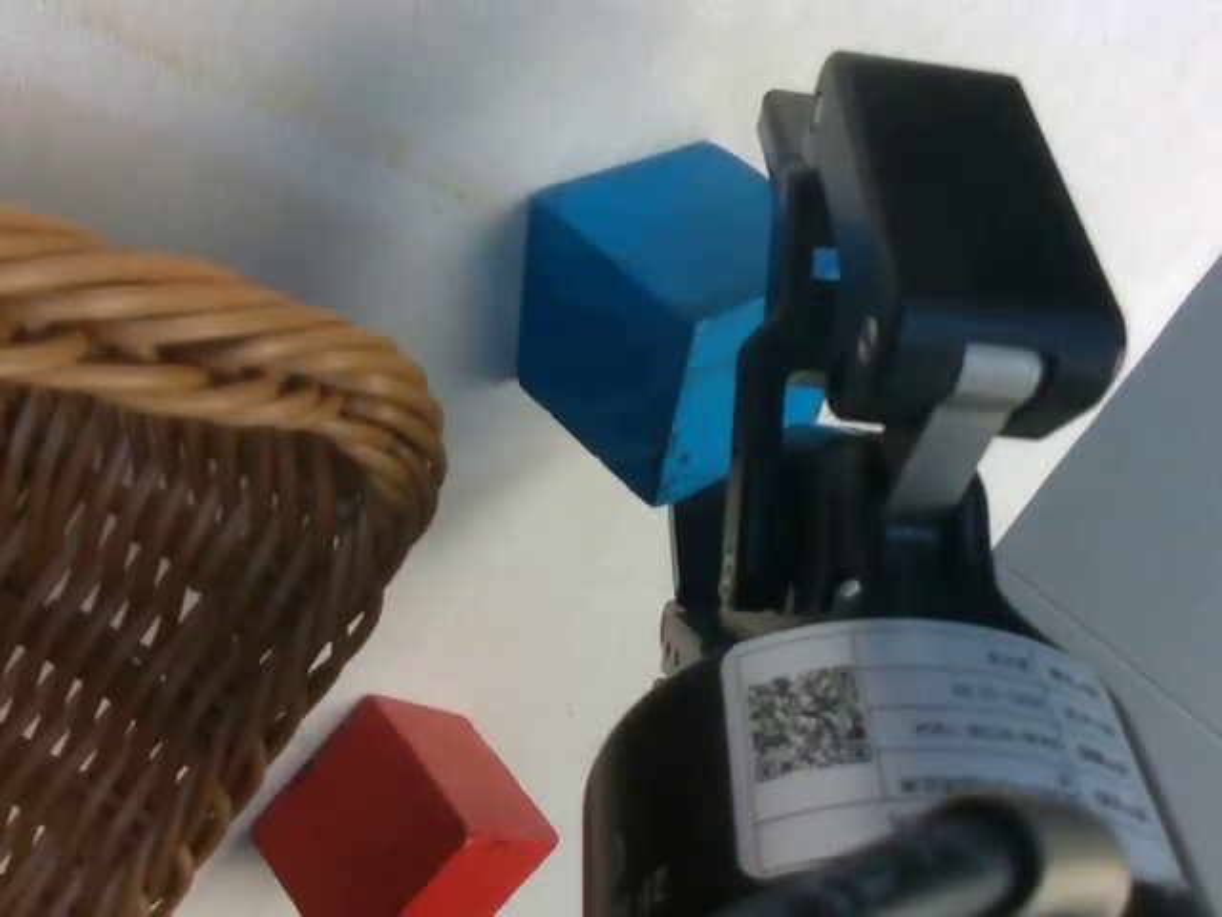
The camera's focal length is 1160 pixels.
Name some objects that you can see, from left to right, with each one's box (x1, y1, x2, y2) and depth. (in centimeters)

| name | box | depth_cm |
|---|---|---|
| brown wicker basket | [0, 210, 445, 917] | 17.0 |
| red cube | [254, 697, 558, 917] | 29.0 |

